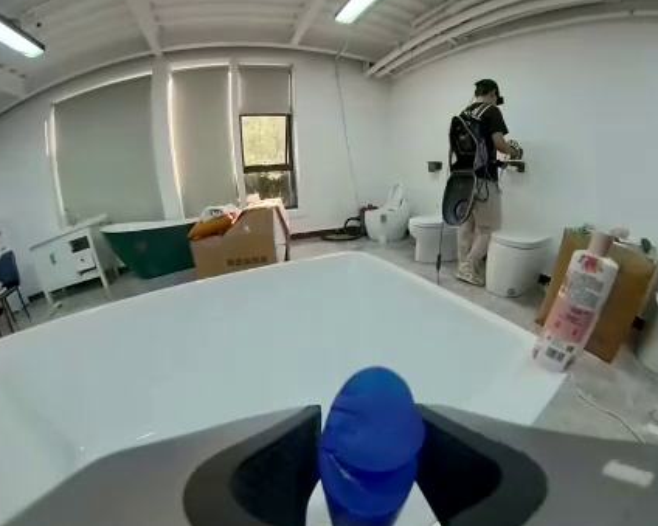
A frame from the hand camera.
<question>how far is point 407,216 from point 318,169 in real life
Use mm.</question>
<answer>1567 mm.</answer>
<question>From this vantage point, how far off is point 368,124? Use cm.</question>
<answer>365.4 cm.</answer>
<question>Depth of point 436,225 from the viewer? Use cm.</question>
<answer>221.6 cm.</answer>
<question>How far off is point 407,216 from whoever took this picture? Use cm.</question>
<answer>335.0 cm.</answer>
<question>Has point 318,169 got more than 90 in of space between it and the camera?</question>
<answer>Yep.</answer>
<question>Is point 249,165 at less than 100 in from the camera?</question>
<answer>Nope.</answer>
